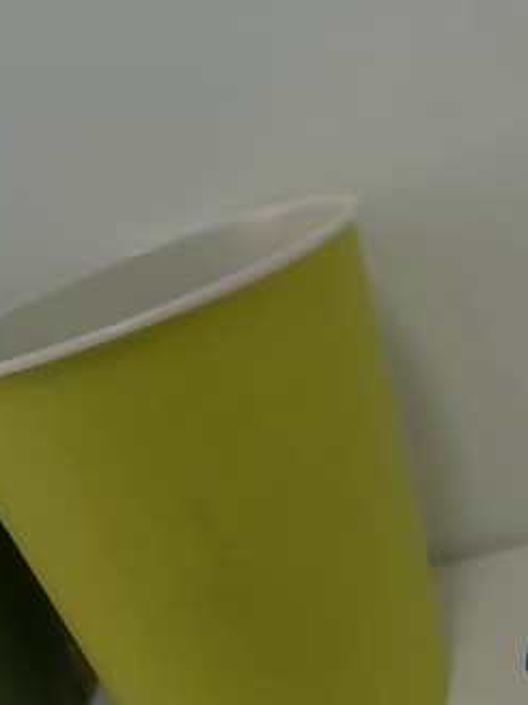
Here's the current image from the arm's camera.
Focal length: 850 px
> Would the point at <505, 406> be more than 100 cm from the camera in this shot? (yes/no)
no
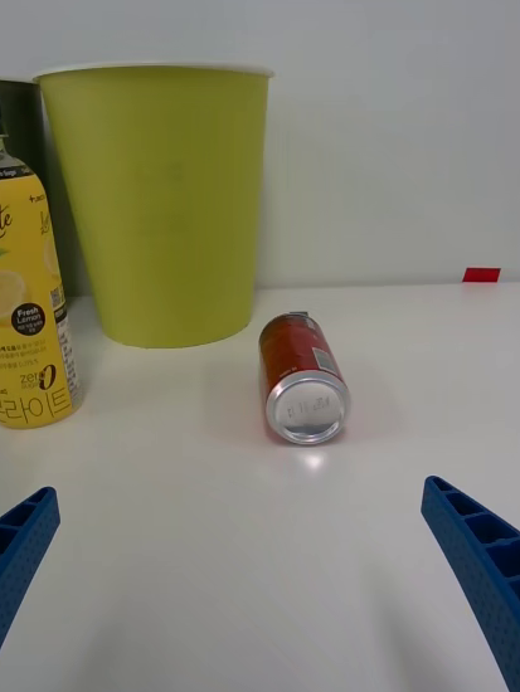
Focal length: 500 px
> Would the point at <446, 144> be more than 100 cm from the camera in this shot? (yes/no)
no
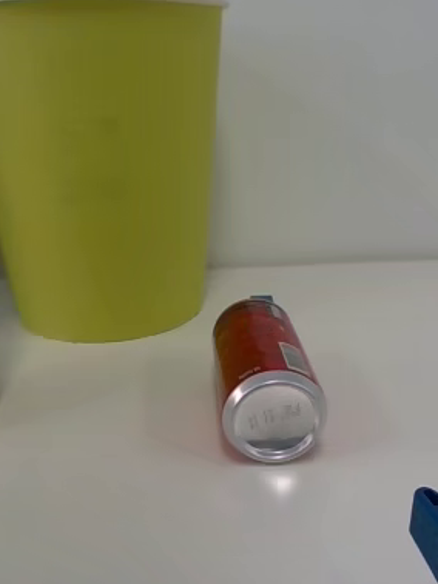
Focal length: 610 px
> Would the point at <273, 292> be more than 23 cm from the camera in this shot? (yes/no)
yes
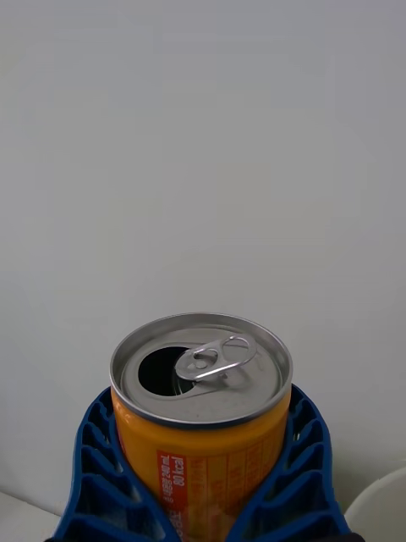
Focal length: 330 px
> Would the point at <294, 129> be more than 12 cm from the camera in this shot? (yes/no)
yes
